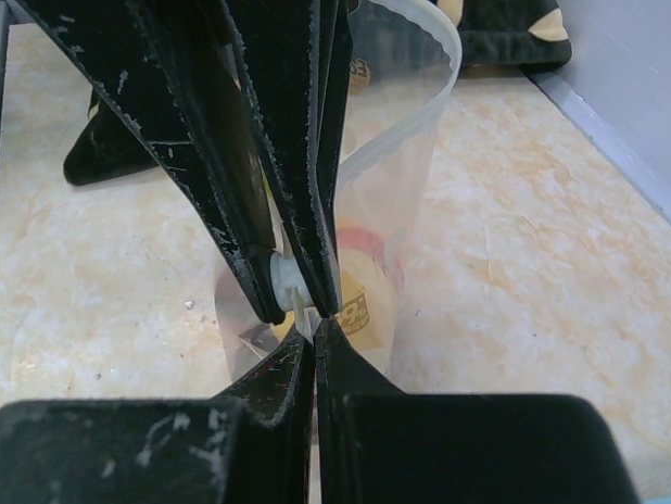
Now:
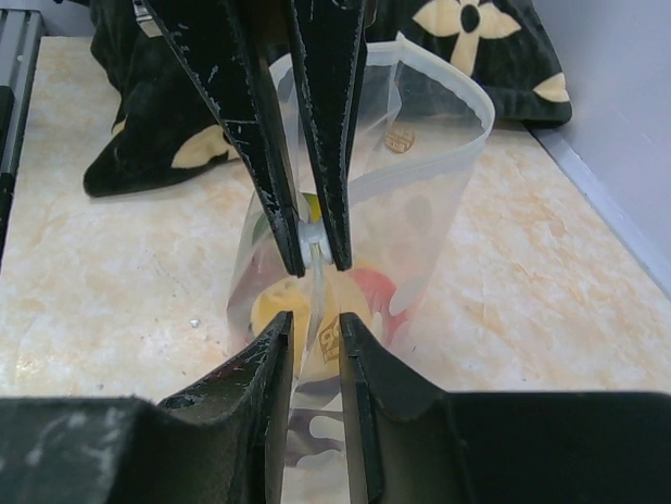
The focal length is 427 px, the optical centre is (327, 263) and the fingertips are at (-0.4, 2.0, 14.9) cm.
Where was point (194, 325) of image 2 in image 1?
[189, 306]
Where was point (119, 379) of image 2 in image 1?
[117, 367]
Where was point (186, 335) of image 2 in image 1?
[181, 317]
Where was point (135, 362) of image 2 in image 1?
[131, 349]
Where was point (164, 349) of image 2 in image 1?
[160, 333]
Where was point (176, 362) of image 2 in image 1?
[173, 345]
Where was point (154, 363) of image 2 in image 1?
[151, 348]
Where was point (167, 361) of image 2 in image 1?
[164, 345]
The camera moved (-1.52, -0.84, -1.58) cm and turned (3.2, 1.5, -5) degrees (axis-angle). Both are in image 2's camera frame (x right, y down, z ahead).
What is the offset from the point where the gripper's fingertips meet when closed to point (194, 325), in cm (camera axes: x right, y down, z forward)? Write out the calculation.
Match in image 1: (189, 306)
Lens distortion: small
Corrected for the turn = (189, 306) rotated by (-3.2, -1.5, 5) degrees = (171, 318)
Parallax in x = 171 - 194 = -23 px
Pixels from centre = 171 - 327 = -156 px
Depth = (focal length × move right - pixels from centre × move ahead) / parallax = (427 × (-1.52) - (-156) × (-1.58)) / (-23) = (-649.04 - 246.48) / (-23) = -895.52 / (-23) = 38.9 cm
Right of the camera = (x - centre x) × depth / focal length = (194 - 327) × 38.9 / 427 = -12.1 cm
Down from the camera = (y - centre y) × depth / focal length = (325 - 263) × 38.9 / 427 = 5.6 cm
From the fingertips = (right, down, depth) - fingertips = (-12.1, 5.6, 38.9) - (-0.4, 2.0, 14.9) = (-11.7, 3.6, 24.0) cm
Between the fingers? no
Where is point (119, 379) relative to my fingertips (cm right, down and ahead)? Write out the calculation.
Match in image 1: (117, 367)
Lens distortion: small
Corrected for the turn = (117, 367) rotated by (-3.2, -1.5, 5) degrees = (90, 374)
Parallax in x = 90 - 119 = -29 px
Pixels from centre = 90 - 327 = -237 px
Depth = (focal length × move right - pixels from centre × move ahead) / parallax = (427 × (-1.52) - (-237) × (-1.58)) / (-29) = (-649.04 - 374.46) / (-29) = -1023.5 / (-29) = 35.3 cm
Right of the camera ≈ -17.3 cm
Down from the camera ≈ 9.7 cm
From the fingertips = (right, down, depth) - fingertips = (-17.3, 9.7, 35.3) - (-0.4, 2.0, 14.9) = (-16.9, 7.7, 20.4) cm
Between the fingers? no
